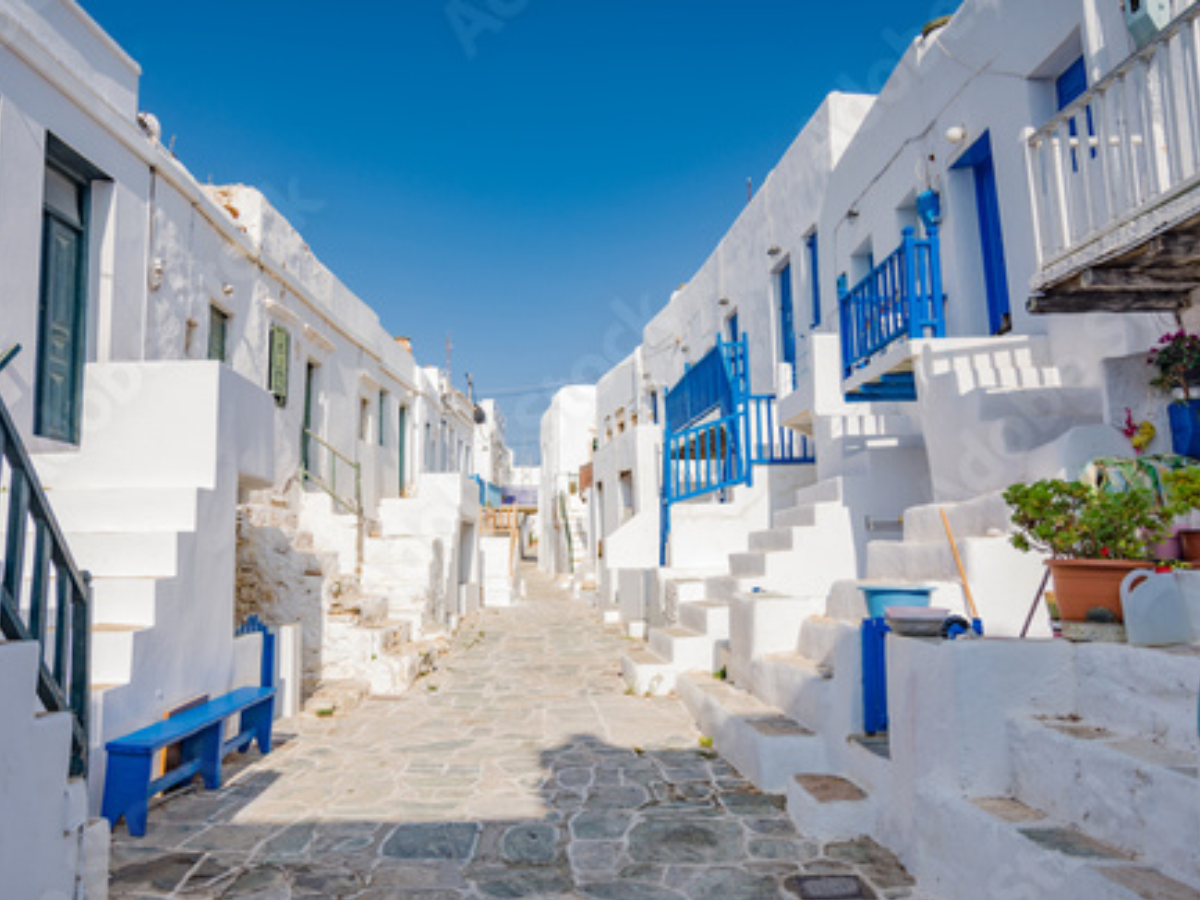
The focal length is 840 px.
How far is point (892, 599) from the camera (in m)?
4.637
